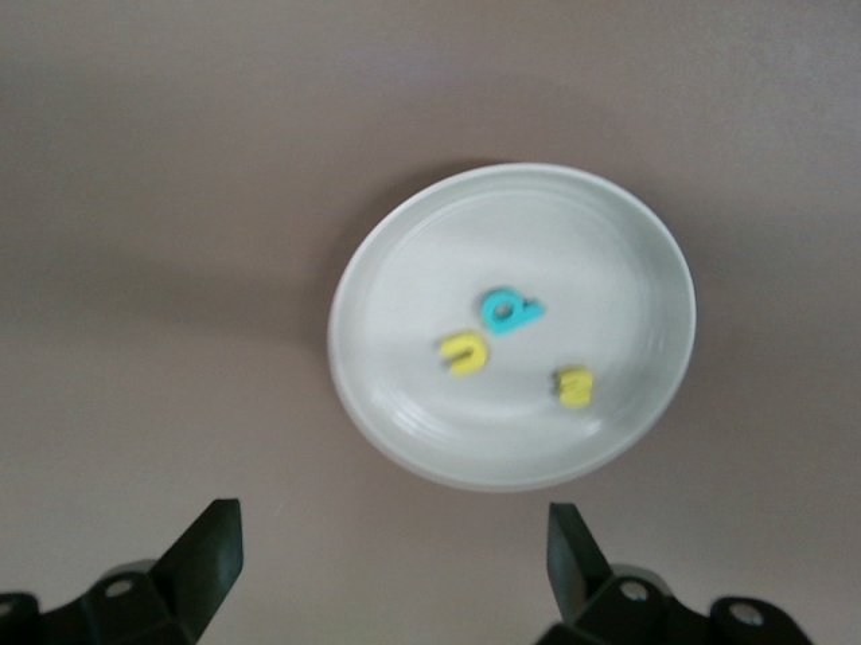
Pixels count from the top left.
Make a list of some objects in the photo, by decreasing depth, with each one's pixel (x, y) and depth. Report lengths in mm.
- white plate: [554, 398], 324 mm
- yellow plastic letter: [575, 384], 314 mm
- yellow plastic letter: [466, 352], 307 mm
- blue plastic letter: [503, 309], 297 mm

